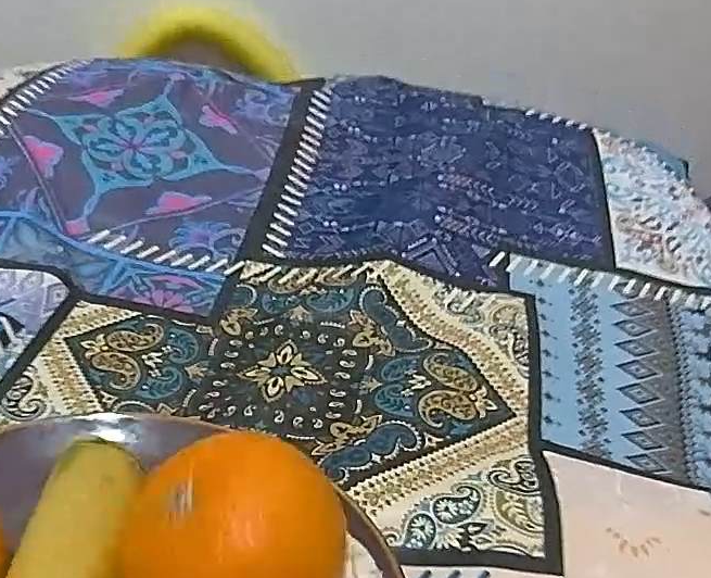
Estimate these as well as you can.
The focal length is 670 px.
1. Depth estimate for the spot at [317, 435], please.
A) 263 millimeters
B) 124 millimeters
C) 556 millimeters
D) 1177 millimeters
A) 263 millimeters
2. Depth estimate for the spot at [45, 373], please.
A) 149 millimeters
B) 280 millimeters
B) 280 millimeters
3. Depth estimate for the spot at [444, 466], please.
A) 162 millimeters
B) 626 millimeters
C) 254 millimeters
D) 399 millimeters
C) 254 millimeters
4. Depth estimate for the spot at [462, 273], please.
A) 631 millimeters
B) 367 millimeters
B) 367 millimeters
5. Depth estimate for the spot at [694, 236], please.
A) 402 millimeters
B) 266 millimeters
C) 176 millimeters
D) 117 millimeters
A) 402 millimeters
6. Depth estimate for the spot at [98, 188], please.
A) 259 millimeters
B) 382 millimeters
B) 382 millimeters
